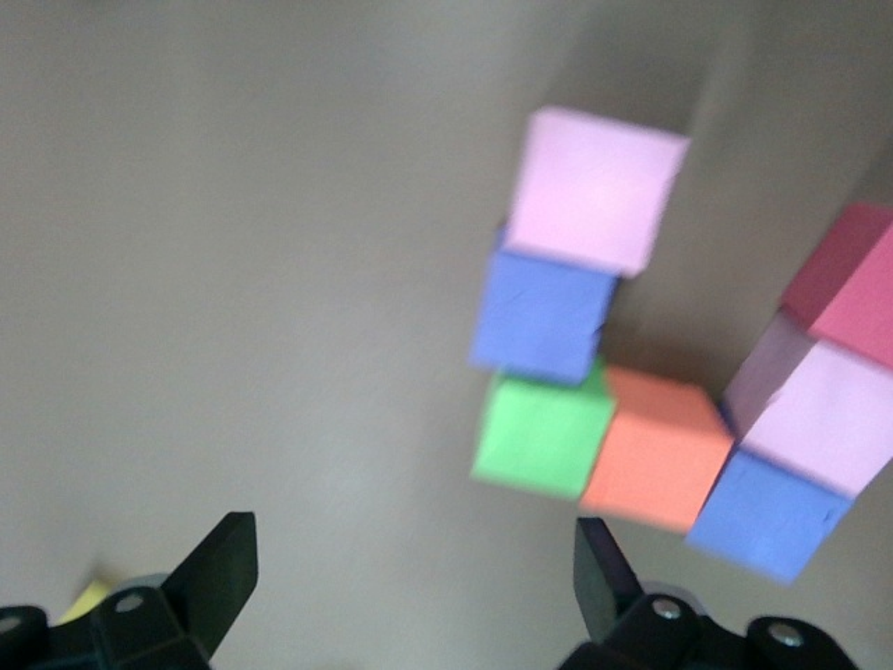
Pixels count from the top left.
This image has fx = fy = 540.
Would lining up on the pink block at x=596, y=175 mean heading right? Yes.
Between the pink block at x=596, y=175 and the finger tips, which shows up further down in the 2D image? The finger tips.
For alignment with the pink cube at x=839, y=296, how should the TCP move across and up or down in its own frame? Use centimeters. 18.5 centimeters right, 7.5 centimeters up.
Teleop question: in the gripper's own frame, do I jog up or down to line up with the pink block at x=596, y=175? Up.
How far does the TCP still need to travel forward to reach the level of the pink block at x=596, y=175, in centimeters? 8.2 centimeters.
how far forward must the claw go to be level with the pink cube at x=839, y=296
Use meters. 0.085 meters.
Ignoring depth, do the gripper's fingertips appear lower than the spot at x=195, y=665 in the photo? No.
